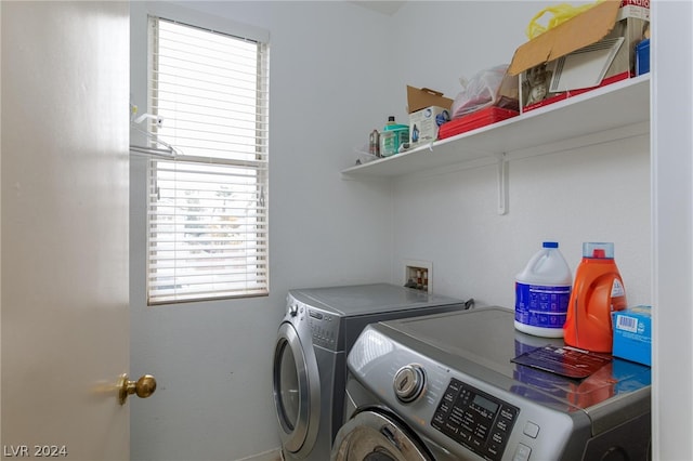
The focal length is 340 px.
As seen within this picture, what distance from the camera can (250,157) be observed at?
2045 millimetres

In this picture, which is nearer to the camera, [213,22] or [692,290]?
[692,290]

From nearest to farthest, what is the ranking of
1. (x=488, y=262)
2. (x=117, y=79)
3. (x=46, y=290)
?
(x=46, y=290) < (x=117, y=79) < (x=488, y=262)

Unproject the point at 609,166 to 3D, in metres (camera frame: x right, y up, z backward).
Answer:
(0.95, 0.23, -1.25)

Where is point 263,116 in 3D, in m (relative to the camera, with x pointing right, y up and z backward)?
(-0.50, 0.69, -2.06)

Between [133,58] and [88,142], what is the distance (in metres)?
1.47

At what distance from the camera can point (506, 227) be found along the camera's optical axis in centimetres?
161

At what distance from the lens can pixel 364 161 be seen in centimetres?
212

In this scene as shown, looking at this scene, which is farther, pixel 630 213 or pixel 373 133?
pixel 373 133

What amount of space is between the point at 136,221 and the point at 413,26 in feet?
6.63

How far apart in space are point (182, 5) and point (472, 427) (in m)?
2.25

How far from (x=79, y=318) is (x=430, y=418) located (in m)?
0.74

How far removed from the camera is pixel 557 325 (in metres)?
1.10

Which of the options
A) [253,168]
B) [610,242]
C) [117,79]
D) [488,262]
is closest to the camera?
[117,79]

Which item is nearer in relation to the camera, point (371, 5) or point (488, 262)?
point (488, 262)

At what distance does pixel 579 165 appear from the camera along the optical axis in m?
1.34

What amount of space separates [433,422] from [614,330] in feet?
1.89

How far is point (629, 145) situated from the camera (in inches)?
46.8

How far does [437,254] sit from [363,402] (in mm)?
1130

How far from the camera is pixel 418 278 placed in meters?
2.16

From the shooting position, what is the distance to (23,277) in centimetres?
40

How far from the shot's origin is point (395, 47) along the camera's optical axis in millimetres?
2408

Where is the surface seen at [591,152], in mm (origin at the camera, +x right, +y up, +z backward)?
(926, 297, -1297)
